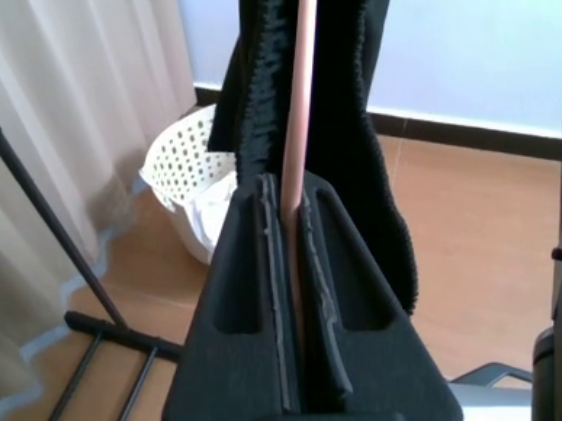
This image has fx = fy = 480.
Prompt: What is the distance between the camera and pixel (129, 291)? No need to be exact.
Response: around 135 cm

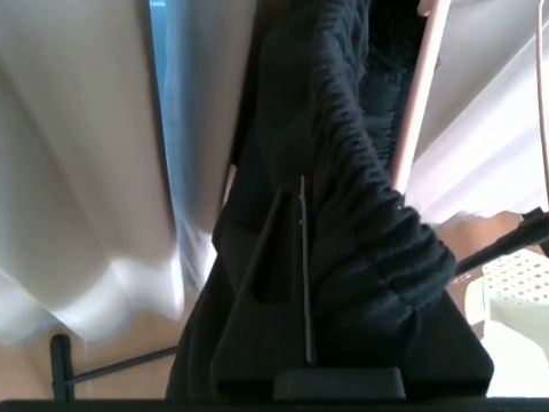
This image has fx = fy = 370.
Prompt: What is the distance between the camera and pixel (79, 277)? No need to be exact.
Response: around 76 cm

